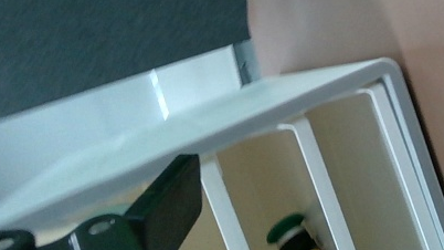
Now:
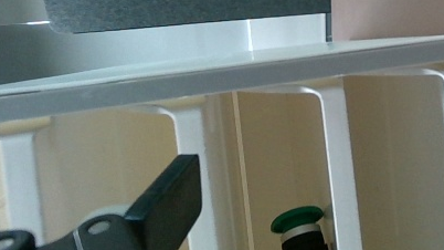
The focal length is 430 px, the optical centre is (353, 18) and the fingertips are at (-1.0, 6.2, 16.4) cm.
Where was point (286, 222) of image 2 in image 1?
[277, 233]
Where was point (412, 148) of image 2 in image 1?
[361, 149]
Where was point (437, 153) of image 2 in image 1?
[378, 149]
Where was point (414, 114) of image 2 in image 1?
[357, 123]
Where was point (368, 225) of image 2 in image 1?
[348, 215]
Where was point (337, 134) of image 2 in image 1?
[312, 154]
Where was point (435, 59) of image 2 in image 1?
[363, 81]
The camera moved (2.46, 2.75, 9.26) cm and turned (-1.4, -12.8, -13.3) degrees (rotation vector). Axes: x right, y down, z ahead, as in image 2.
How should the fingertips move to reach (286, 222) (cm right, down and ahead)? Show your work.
Same point in image 1: (277, 233)
Lens distortion: small
Corrected for the turn = (277, 233) rotated by (1.4, 12.8, 13.3) degrees = (329, 203)
Shift in x = 329 − 286 = 43 px
Pixels from centre = 329 − 353 = -24 px
Depth = (focal length × move right − pixels from centre × move ahead) / shift = (430 × 2.46 − (-24) × 9.26) / 43 = (1057.8 − (-222.24)) / 43 = 1280.04 / 43 = 29.8 cm
Right of the camera ≈ -4.7 cm
Down from the camera ≈ 14.3 cm
From the fingertips = (right, down, depth) − fingertips = (-4.7, 14.3, 29.8) − (-1.0, 6.2, 16.4) = (-3.7, 8.1, 13.4) cm
Would closing now pinch that exact spot? no
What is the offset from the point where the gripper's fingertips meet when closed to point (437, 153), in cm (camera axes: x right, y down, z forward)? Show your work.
Same point in image 1: (378, 149)
Lens distortion: small
Corrected for the turn = (378, 149) rotated by (1.4, 12.8, 13.3) degrees = (445, 155)
Shift in x = 445 − 437 = 8 px, too small to triangulate
Depth by eye ≈ 24.0 cm
Right of the camera = (x − centre x) × depth / focal length = (437 − 353) × 24.0 / 430 = 4.7 cm
Down from the camera = (y − centre y) × depth / focal length = (153 − 18) × 24.0 / 430 = 7.5 cm
From the fingertips = (right, down, depth) − fingertips = (4.7, 7.5, 24.0) − (-1.0, 6.2, 16.4) = (5.7, 1.3, 7.6) cm
Would closing now pinch that exact spot? no
